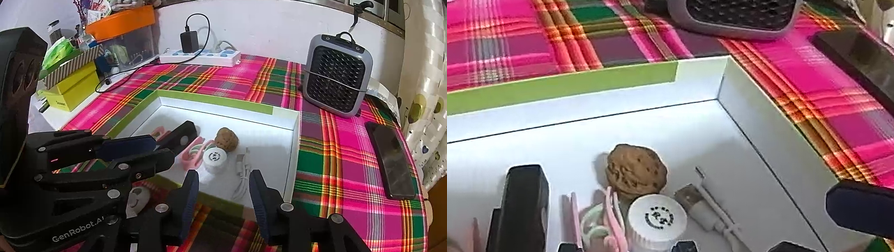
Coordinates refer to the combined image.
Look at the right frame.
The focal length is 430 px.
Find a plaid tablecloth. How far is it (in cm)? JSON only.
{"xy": [486, 42], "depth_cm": 32.6}
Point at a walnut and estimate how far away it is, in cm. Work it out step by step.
Position in the image: (637, 166)
Edges: (604, 172), (667, 172)
Apparent size = 667 − 604 = 63 px
True size ≈ 3.1 cm
Distance from the camera = focal length × true size / apparent size = 430 × 3.1 / 63 = 21.2 cm
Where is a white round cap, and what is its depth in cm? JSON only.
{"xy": [655, 227], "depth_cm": 18.6}
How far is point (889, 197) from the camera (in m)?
0.130
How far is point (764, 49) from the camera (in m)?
0.359
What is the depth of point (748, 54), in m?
0.348
